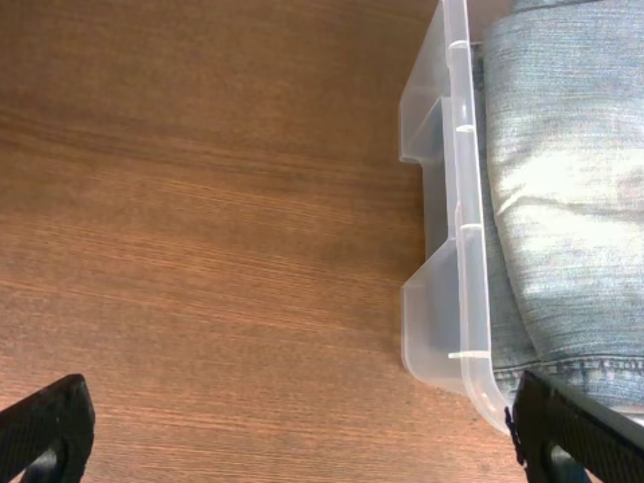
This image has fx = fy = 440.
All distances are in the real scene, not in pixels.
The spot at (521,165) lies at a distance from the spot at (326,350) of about 17 centimetres.
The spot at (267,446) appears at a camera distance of 28 centimetres.
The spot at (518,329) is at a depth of 25 centimetres.
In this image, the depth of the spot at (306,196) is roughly 34 centimetres.
